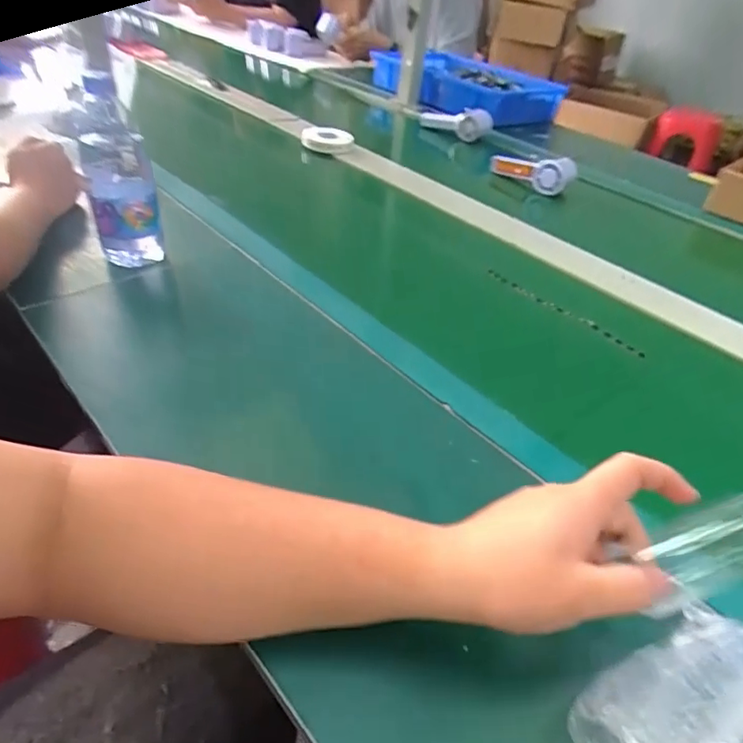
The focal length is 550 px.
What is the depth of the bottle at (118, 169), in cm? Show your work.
Opposite edges: (92, 70), (140, 268)
Real size ≈ 21.5 cm
Size in pixels = √((140 - 92)² + (268 - 70)²) = 204 px
Depth = focal length × real size / size in pixels = 550 × 21.5 / 204 = 58.0 cm
